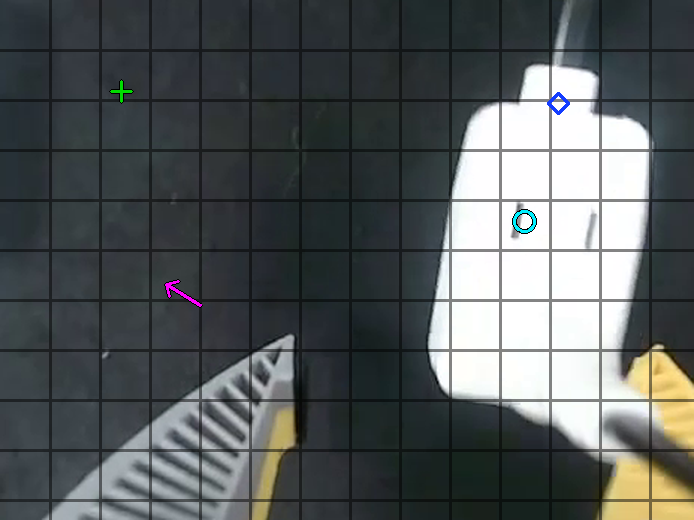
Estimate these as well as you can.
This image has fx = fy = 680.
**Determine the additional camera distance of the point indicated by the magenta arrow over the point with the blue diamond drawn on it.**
roughly 1.0 inches

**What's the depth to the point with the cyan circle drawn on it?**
roughly 4.2 inches

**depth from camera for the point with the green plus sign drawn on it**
roughly 5.2 inches

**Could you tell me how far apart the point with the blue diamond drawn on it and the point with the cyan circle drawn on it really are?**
roughly 0.8 inches

